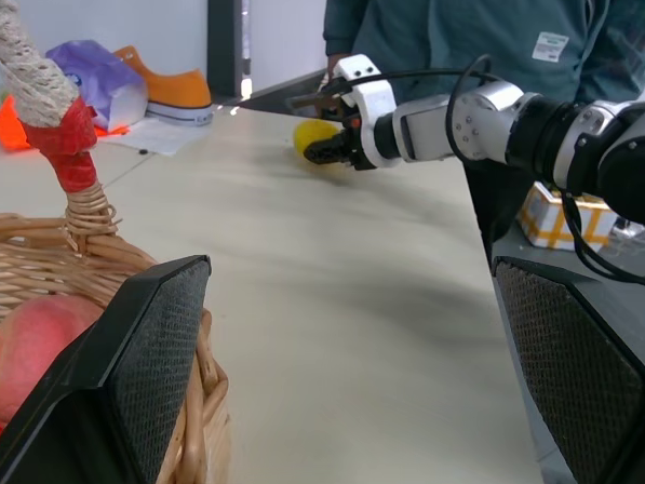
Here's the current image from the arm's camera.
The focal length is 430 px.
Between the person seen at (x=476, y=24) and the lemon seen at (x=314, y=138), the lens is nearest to the lemon.
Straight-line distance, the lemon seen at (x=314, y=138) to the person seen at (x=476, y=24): 47 cm.
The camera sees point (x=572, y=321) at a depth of 7 cm.
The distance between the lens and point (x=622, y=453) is 6 cm.
